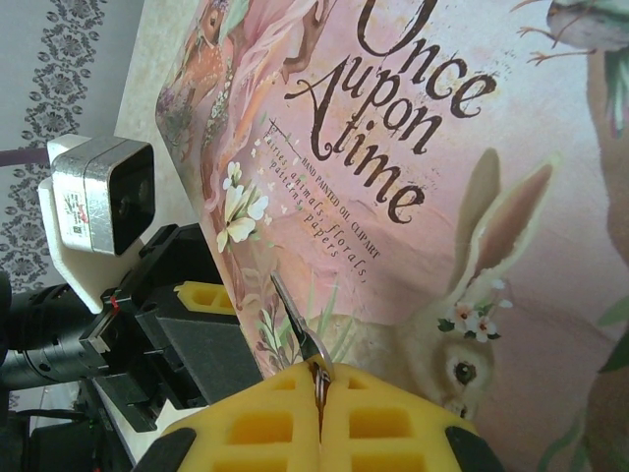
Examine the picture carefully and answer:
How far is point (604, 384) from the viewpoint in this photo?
0.218 feet

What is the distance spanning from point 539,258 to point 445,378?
0.03 meters

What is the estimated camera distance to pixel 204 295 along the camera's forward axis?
172mm

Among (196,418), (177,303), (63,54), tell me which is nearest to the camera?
(196,418)

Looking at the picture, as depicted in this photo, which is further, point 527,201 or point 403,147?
point 403,147

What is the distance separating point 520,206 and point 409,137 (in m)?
0.03

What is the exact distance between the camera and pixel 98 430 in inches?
16.72

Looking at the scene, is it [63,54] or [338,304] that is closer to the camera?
[338,304]

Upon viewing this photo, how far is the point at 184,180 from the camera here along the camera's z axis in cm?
18.9

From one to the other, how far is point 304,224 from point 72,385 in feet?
1.89

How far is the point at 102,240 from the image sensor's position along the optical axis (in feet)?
0.54

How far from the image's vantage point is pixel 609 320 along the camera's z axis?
6.7 cm

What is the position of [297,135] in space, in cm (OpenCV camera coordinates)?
(-0.6, -3.6, 13.1)

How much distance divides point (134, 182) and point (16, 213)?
22.62 inches

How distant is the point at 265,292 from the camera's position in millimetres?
132

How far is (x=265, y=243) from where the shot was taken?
0.442 feet

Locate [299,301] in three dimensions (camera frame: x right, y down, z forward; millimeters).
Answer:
(-5, 19, 119)

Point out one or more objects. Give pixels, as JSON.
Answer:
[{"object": "key", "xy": [295, 315]}]
